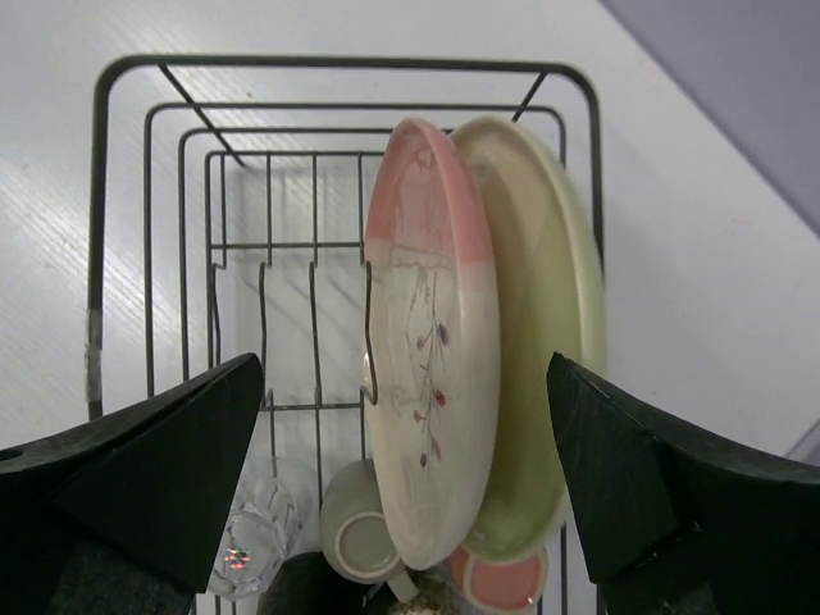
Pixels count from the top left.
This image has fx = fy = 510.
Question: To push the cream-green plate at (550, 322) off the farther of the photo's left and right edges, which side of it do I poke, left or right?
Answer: right

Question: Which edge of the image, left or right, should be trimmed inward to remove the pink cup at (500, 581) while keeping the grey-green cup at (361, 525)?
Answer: right

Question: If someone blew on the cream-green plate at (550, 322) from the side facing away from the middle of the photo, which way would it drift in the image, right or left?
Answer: left

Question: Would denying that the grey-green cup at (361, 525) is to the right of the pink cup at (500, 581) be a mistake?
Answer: no

